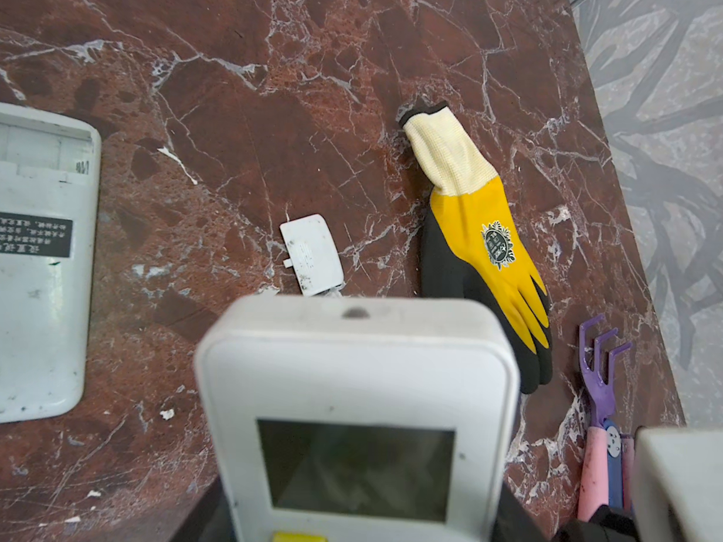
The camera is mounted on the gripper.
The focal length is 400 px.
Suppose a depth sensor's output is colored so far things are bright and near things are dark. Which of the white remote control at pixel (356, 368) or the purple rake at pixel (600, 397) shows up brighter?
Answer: the purple rake
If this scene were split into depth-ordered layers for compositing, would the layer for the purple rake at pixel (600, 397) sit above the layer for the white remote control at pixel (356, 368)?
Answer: no
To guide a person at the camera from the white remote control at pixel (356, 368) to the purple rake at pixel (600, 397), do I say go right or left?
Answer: right
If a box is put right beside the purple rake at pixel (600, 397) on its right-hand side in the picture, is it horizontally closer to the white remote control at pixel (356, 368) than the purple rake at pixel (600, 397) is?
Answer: no
